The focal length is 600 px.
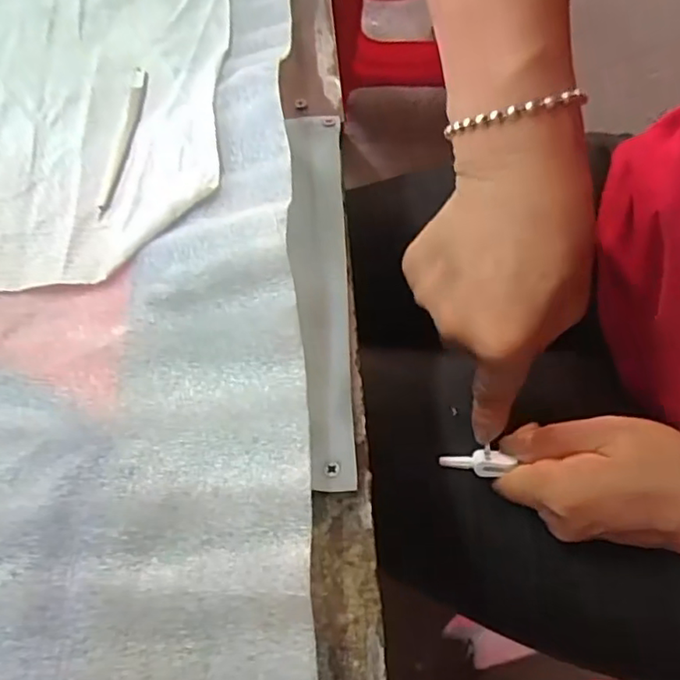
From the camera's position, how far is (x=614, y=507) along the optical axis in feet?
0.960

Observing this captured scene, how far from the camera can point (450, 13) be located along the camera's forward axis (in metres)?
0.245

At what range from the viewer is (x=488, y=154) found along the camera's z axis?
258mm

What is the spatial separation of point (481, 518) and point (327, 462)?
0.144 m

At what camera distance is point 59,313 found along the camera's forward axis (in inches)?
10.40

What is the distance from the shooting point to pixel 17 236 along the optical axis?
0.285m

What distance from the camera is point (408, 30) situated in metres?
1.593

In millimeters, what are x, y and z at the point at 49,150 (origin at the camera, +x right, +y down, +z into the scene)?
(-151, -99, 311)

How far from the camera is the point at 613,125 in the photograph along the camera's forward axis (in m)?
1.396

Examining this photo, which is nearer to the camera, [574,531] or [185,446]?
[185,446]

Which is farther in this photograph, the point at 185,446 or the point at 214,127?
the point at 214,127

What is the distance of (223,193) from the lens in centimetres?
27.7

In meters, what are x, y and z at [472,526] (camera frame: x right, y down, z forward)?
(0.075, 0.105, 0.335)

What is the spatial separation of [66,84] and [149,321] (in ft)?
0.558

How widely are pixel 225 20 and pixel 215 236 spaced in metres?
0.190

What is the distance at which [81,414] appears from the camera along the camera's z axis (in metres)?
0.236

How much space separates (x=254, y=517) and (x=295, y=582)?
27 millimetres

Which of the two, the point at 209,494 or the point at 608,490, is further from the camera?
the point at 608,490

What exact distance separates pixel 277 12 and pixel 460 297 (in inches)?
8.92

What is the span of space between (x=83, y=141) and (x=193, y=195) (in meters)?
0.086

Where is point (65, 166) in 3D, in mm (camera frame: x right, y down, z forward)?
(-141, -89, 307)

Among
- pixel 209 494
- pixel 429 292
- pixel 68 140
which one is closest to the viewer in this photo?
pixel 209 494

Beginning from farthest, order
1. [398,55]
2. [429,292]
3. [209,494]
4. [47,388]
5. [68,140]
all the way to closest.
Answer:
1. [398,55]
2. [68,140]
3. [429,292]
4. [47,388]
5. [209,494]
